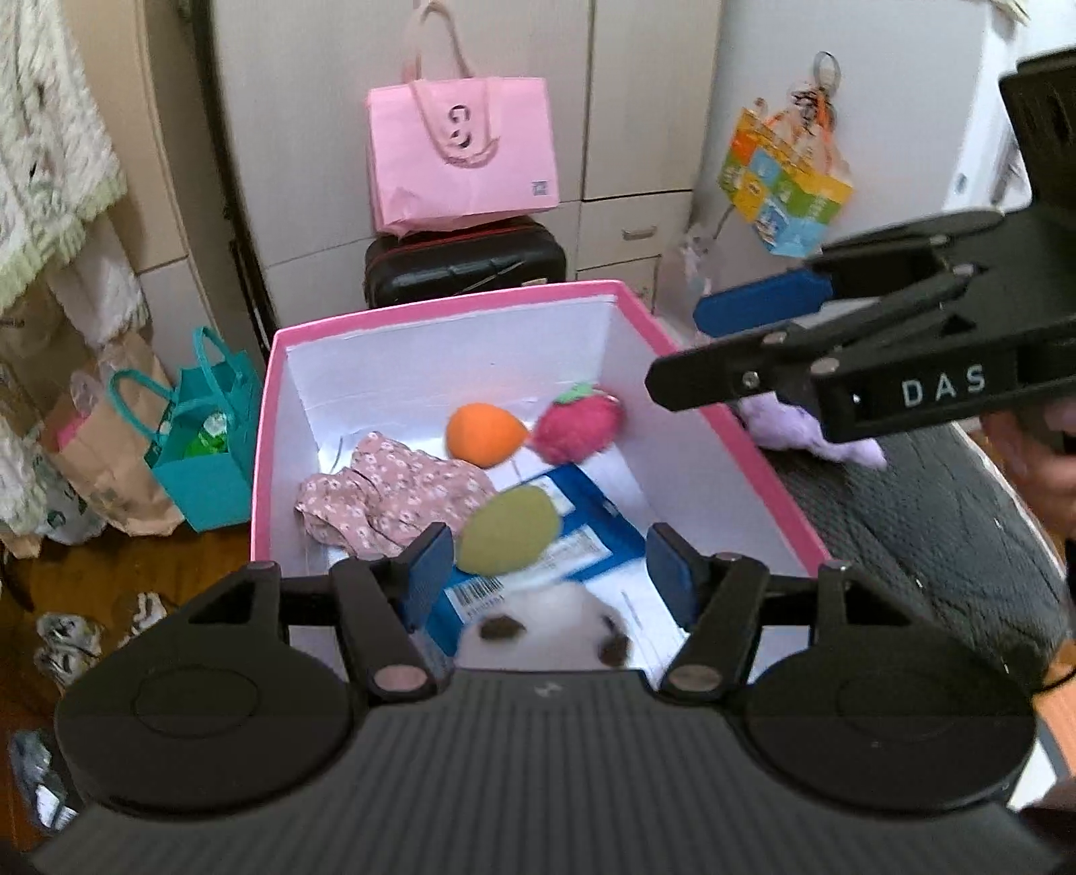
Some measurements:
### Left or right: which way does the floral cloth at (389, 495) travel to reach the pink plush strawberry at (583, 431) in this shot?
right

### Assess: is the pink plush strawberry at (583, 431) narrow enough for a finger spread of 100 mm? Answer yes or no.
yes

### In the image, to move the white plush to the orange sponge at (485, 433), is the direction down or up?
up

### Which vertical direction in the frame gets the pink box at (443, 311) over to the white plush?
down

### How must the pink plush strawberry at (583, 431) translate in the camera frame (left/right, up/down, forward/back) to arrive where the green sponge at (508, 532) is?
left by 41 mm; down by 48 mm; back by 56 mm

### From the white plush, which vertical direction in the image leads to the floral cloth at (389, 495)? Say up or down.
up

